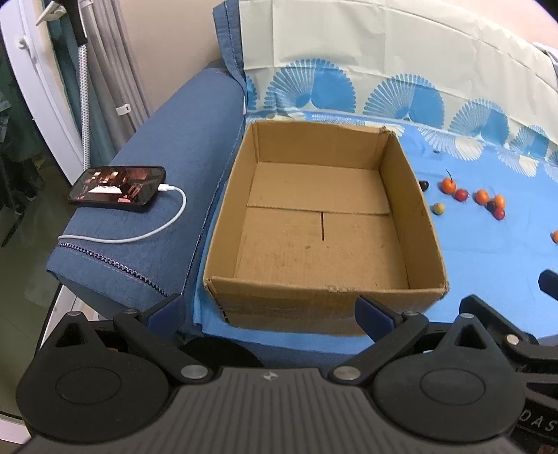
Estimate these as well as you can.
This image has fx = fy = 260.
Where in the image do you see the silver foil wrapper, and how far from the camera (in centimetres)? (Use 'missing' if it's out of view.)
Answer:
missing
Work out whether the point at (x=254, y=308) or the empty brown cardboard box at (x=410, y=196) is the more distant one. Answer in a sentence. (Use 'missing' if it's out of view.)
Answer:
Between the point at (x=254, y=308) and the empty brown cardboard box at (x=410, y=196), the object deeper in the scene is the empty brown cardboard box at (x=410, y=196).
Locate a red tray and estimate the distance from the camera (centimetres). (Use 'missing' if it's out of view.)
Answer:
missing
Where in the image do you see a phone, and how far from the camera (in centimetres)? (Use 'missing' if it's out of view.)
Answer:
(x=117, y=189), 30.8 centimeters
